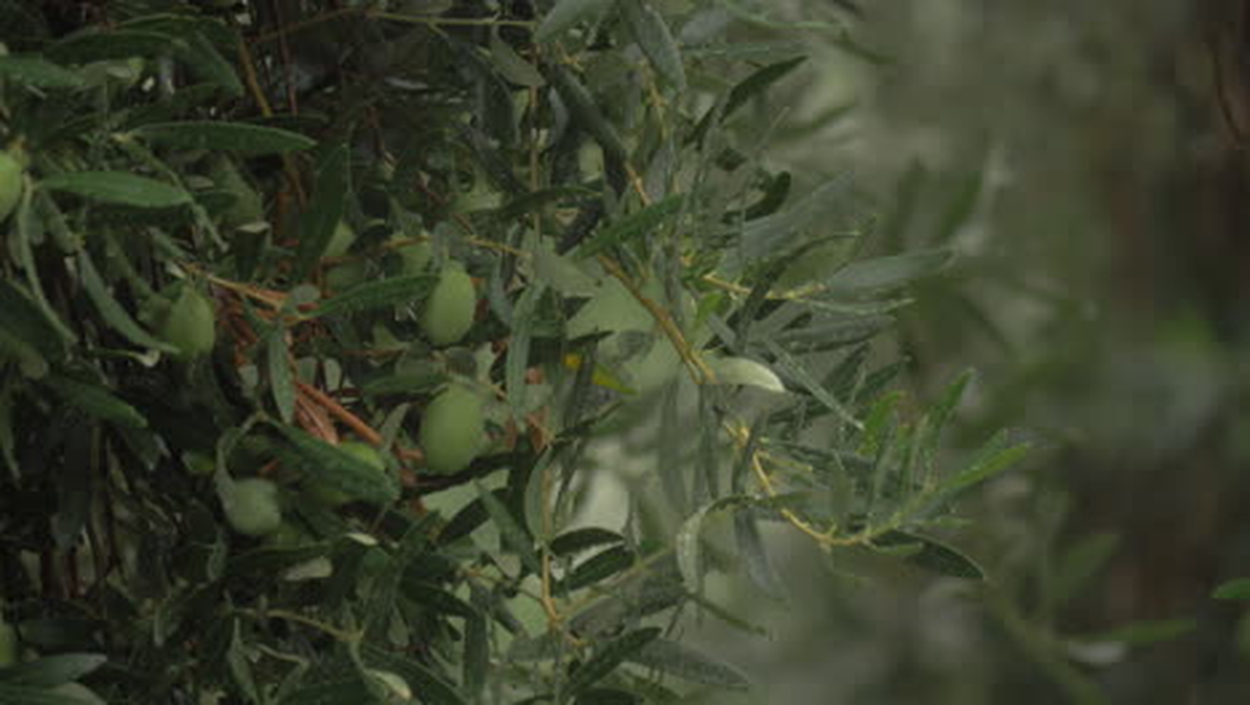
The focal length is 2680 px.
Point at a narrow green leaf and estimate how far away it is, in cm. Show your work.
Position in the image: (225, 137)
Opposite edges: (137, 132), (316, 142)
Span in the image = √((316 − 137)² + (142 − 132)²) = 179 px
Physical span ≈ 4.6 cm
Depth = focal length × physical span / span in the image = 2680 × 4.6 / 179 = 68.9 cm
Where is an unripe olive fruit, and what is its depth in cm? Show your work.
Position in the image: (452, 431)
Opposite edges: (442, 474), (463, 388)
Span in the image = √((463 − 442)² + (474 − 388)²) = 89 px
Physical span ≈ 2.4 cm
Depth = focal length × physical span / span in the image = 2680 × 2.4 / 89 = 72.3 cm
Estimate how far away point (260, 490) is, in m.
0.71
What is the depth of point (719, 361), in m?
0.72
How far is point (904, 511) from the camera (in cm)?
71.3
